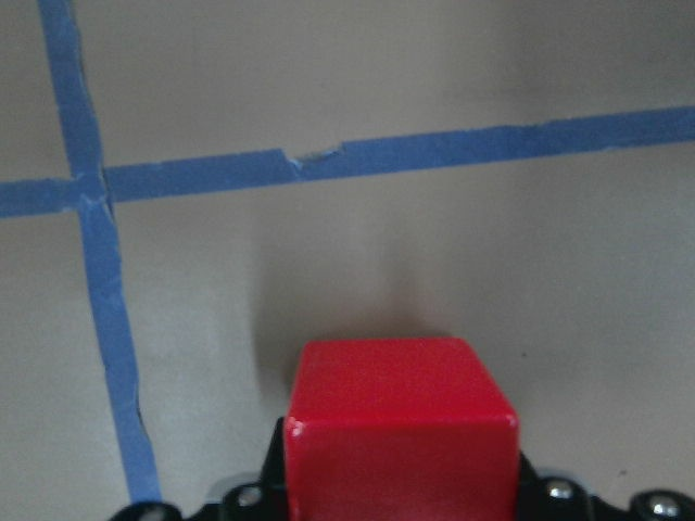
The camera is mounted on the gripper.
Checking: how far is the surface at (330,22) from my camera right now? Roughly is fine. 13 cm
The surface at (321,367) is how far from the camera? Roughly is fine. 13 cm
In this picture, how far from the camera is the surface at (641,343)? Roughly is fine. 16 cm
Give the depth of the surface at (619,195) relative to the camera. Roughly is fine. 15 cm
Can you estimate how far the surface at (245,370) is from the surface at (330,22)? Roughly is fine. 10 cm
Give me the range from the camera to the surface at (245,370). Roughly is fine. 15 cm
